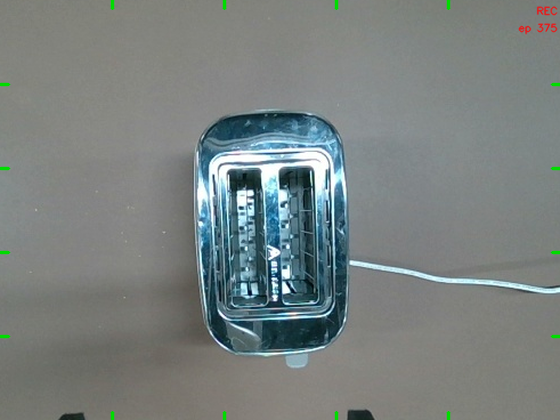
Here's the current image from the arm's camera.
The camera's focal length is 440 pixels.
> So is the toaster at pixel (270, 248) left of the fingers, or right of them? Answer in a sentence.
The toaster at pixel (270, 248) lies to the gripper's right.
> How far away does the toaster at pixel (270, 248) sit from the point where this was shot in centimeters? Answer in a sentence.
The toaster at pixel (270, 248) lies at roughly 44.7 centimetres from the camera.
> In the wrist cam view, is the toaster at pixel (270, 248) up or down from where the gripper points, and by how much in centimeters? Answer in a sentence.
On the wrist cam picture, the toaster at pixel (270, 248) is away from where the fingers aim, vertically, by 3.7 centimetres up.
